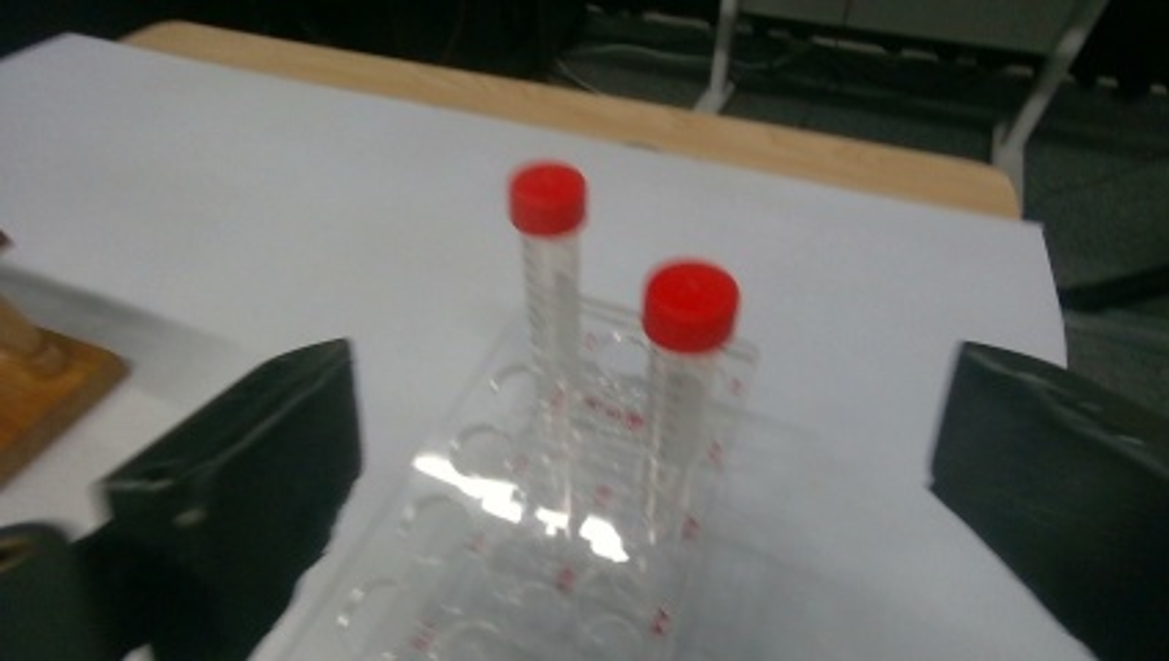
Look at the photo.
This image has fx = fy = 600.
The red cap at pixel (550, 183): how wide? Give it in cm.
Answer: The red cap at pixel (550, 183) measures 1.8 centimetres across.
